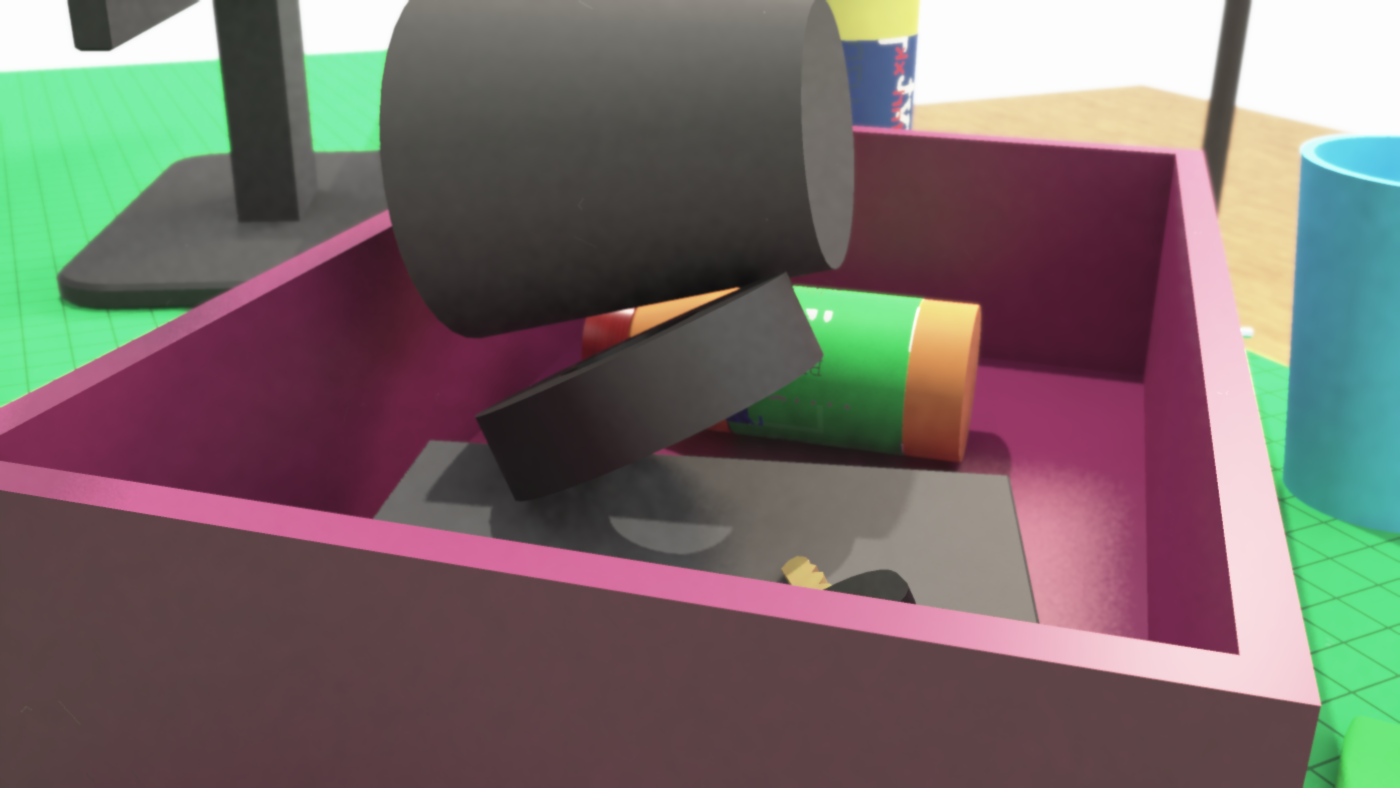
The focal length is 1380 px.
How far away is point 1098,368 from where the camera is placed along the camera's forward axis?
446 millimetres

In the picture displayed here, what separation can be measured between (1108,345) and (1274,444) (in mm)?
63

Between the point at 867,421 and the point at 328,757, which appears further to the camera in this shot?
the point at 867,421

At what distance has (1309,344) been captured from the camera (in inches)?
13.83

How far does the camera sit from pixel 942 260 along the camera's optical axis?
0.448 metres

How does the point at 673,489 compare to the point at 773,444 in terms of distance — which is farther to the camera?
the point at 773,444

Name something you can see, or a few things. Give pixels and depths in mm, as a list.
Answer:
- cup (611, 152): 283 mm

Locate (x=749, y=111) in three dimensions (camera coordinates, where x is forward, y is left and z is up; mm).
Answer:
(278, -10, 57)

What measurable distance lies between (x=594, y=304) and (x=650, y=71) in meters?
0.056

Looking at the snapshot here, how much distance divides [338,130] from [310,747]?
642 mm

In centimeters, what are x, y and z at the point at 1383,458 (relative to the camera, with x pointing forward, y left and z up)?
(34.4, -17.1, -1.6)

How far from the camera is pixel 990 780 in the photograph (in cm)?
17.0

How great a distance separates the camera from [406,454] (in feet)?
1.158

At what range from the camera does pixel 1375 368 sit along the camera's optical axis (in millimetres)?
336

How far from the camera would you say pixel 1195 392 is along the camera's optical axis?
0.259 metres

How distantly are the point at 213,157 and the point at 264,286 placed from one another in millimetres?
431

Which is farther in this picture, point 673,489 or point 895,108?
point 895,108

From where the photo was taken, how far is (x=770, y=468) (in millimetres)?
313
